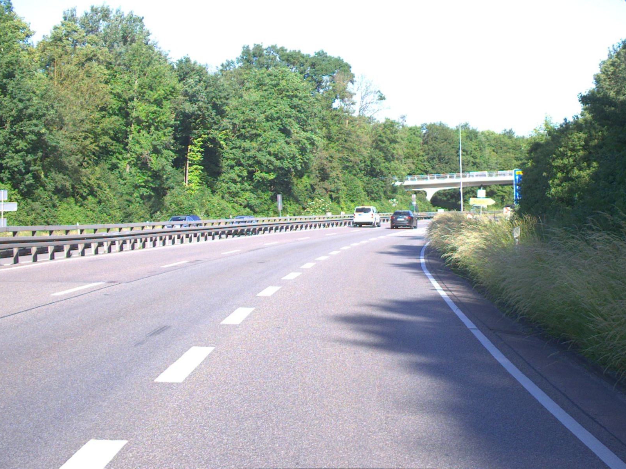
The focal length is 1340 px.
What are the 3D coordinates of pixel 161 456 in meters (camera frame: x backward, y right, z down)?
(-8.34, -0.94, 1.37)

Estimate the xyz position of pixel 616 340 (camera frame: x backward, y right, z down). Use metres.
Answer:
(-12.40, 2.82, 0.98)

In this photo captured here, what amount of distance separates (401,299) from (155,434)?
1453 centimetres

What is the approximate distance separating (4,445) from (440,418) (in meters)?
3.21

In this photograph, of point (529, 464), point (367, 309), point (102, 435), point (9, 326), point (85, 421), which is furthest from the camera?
point (367, 309)

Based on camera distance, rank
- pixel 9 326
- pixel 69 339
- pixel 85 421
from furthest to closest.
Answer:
1. pixel 9 326
2. pixel 69 339
3. pixel 85 421

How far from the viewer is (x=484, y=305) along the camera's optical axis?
22136 mm

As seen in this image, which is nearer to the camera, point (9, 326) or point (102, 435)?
point (102, 435)

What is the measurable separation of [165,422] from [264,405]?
3.91 ft

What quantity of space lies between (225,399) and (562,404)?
274 cm

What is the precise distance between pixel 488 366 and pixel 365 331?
4039 millimetres

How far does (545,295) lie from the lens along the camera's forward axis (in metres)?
14.2

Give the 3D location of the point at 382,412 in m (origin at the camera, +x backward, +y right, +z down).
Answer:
(-10.41, 0.54, 1.37)

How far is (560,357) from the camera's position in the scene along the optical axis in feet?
48.0

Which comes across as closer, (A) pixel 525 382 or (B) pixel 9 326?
(A) pixel 525 382

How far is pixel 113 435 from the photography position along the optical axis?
9117mm

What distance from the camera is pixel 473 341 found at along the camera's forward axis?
1617 centimetres

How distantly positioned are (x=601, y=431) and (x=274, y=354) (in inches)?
217

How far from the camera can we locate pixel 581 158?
50.5 meters

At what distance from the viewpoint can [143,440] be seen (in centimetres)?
899

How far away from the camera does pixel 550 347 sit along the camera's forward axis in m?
15.8

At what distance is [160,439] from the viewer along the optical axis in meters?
9.05

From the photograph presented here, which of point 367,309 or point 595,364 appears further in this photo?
point 367,309
